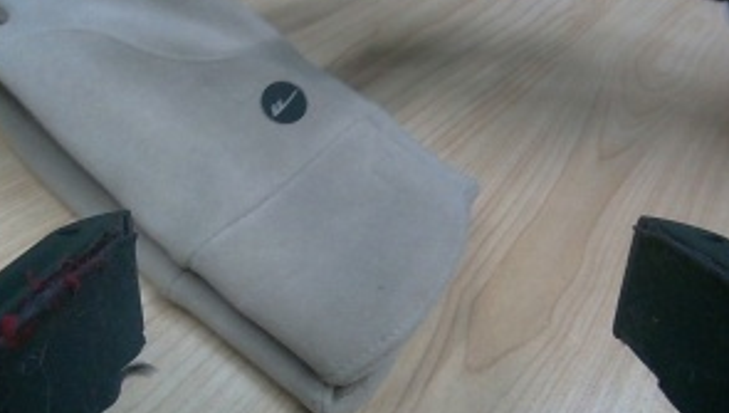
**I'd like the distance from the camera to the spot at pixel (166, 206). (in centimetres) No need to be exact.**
15 centimetres.

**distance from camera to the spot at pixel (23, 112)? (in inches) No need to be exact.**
7 inches.

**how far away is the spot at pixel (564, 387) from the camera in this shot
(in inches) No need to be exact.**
6 inches.

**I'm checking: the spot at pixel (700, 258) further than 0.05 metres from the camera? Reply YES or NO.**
YES.

